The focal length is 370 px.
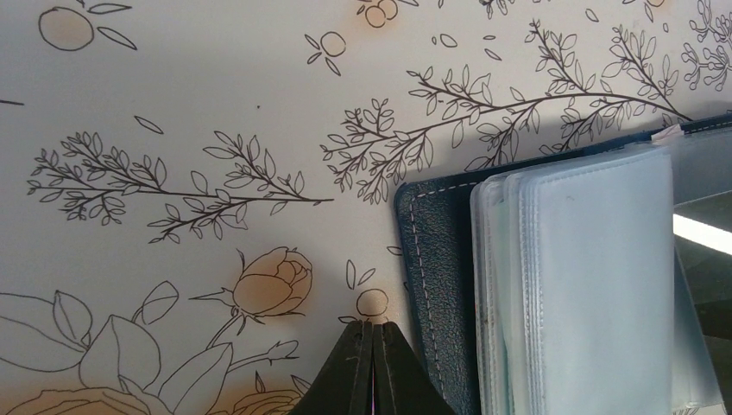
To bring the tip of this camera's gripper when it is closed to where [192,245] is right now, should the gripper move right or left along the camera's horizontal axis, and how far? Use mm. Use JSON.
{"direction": "left", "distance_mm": 40}

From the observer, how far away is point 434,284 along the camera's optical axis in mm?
100

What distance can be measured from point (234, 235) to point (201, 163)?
0.017 m

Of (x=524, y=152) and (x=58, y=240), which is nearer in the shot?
(x=58, y=240)

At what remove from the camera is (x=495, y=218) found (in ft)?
0.301

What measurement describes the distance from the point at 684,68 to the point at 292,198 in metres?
0.138

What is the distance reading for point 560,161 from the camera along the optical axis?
4.03 inches

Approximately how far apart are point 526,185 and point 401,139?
0.032 metres

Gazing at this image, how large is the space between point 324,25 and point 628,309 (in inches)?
4.39

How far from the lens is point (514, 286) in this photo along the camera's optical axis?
0.302ft

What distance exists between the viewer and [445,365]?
103 millimetres

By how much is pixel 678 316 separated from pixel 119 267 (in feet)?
0.521

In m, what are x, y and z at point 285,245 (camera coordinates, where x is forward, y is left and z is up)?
(0.089, 0.020, -0.009)

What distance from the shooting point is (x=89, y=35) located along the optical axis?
71 mm

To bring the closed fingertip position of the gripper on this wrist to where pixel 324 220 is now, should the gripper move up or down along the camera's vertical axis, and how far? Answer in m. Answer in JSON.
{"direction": "up", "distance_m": 0.031}

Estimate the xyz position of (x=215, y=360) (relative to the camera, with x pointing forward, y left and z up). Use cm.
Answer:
(8.7, 3.6, -3.6)

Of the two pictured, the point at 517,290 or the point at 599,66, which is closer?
the point at 517,290

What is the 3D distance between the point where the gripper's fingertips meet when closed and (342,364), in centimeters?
2.7

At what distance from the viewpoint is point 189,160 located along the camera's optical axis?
8.0 cm

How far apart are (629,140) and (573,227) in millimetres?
52

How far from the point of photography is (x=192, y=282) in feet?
0.272

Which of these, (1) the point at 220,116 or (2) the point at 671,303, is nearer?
(1) the point at 220,116

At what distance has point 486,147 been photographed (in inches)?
4.08

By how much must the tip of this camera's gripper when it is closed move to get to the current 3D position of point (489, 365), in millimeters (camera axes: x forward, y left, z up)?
(3, -30, -7)

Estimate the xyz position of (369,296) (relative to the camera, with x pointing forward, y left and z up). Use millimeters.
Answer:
(98, 0, -23)
